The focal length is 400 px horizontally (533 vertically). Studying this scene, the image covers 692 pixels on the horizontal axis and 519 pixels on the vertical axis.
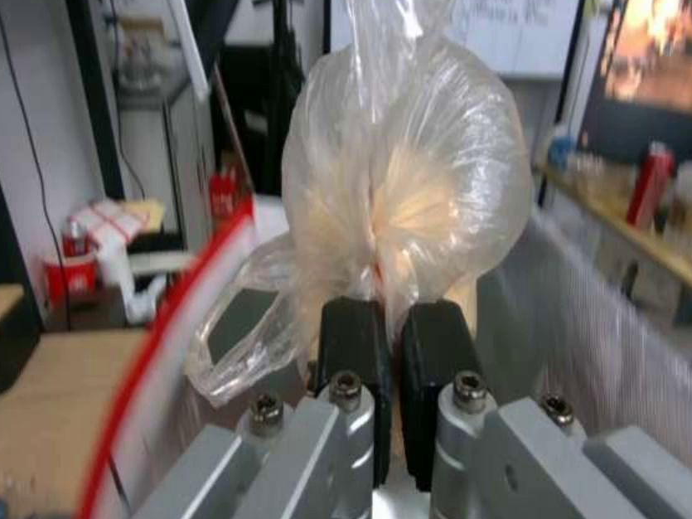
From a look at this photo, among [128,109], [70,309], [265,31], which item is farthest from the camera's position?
[265,31]

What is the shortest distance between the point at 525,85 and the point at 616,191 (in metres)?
1.84

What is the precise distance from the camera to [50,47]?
977mm

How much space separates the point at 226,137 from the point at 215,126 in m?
0.08

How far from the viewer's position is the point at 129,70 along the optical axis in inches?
61.44

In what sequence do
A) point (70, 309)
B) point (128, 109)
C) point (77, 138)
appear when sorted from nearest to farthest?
point (70, 309) < point (77, 138) < point (128, 109)

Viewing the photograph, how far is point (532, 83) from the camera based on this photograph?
2761mm

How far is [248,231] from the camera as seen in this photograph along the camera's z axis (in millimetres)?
236

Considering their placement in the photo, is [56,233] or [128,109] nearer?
[56,233]

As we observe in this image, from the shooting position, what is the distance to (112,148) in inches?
46.32

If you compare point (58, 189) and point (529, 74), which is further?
point (529, 74)

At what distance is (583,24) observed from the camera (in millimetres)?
2503

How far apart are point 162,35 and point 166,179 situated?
3.044 ft

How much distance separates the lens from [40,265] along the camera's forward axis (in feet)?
3.02

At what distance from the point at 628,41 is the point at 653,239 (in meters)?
0.38

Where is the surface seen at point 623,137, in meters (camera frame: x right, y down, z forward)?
(0.739, -0.244, 1.060)

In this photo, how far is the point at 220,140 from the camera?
2574 millimetres

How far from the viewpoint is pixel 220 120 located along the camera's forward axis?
252.3 centimetres

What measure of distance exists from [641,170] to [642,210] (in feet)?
0.26

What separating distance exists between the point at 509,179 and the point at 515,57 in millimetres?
2689

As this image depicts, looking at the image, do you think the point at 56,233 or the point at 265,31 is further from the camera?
the point at 265,31

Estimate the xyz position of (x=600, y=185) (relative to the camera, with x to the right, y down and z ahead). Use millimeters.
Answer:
(732, -160, 1145)

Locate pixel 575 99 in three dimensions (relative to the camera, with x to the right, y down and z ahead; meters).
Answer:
(1.518, -0.796, 2.647)
